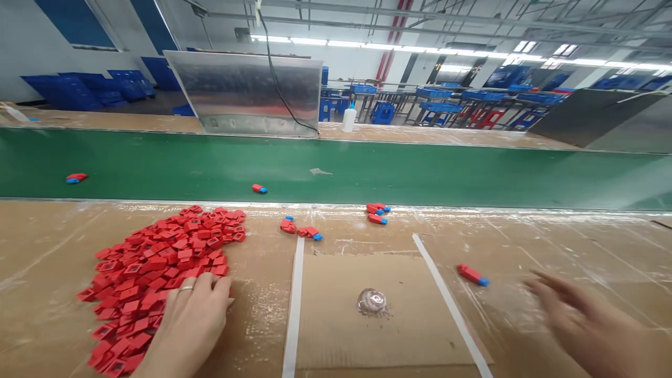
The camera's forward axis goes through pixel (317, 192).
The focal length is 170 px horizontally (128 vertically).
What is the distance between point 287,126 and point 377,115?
3451 millimetres

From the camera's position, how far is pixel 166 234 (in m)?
0.335

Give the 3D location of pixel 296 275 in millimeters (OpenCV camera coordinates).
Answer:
(-39, 206, 314)

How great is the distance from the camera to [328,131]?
3.309 feet

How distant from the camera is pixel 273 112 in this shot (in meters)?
0.808

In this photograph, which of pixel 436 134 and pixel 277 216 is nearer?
pixel 277 216

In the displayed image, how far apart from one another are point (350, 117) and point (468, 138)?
83.3 cm

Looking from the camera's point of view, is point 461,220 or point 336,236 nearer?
point 336,236

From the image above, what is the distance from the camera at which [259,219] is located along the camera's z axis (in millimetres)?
424

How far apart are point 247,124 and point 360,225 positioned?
2.842ft

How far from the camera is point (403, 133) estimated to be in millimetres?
1070

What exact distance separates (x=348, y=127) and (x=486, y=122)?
214.99 inches

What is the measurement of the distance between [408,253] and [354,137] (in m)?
0.827

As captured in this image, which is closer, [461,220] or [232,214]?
[232,214]

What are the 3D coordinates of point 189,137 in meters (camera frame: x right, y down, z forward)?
(-0.660, -0.379, 0.867)

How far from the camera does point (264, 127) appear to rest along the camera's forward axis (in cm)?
87.5

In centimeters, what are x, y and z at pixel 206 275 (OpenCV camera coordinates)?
(-17.1, 17.1, 26.0)

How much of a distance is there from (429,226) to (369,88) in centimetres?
360.6

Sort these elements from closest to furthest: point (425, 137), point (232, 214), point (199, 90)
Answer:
point (232, 214), point (199, 90), point (425, 137)

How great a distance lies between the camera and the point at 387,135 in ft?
3.334

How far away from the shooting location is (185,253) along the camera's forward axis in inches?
11.66

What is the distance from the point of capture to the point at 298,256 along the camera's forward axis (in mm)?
345

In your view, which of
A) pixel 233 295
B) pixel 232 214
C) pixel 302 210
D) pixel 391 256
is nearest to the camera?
pixel 233 295
